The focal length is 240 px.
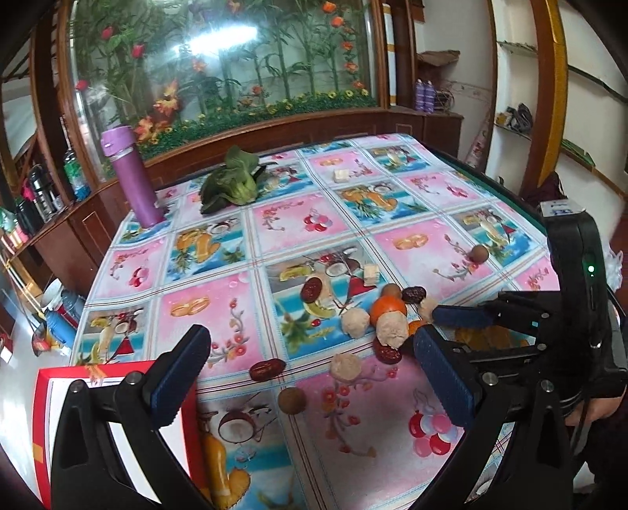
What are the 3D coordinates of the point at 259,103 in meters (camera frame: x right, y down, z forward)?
(-0.279, -0.836, 1.089)

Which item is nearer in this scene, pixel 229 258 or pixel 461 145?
pixel 229 258

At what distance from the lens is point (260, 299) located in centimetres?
26.0

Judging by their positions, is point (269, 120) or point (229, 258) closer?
point (229, 258)

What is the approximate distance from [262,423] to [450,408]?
15.3cm

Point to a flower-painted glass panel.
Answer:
(236, 59)

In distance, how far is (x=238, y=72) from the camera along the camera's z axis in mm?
948

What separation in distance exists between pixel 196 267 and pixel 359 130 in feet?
4.307

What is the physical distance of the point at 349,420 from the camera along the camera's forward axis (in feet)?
0.516

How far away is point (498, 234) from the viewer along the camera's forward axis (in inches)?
11.73

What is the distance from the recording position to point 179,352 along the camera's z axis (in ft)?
0.267

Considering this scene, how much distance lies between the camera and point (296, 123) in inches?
44.84

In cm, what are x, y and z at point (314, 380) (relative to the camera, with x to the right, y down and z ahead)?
(0.2, 10.4, 18.8)

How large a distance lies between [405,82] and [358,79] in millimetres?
351

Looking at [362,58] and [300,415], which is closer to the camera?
[300,415]

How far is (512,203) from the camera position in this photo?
1.185ft

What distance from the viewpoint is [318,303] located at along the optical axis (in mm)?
249

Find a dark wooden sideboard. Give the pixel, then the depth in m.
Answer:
[275,130], 1.122 m

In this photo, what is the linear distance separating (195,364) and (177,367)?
0.60 inches
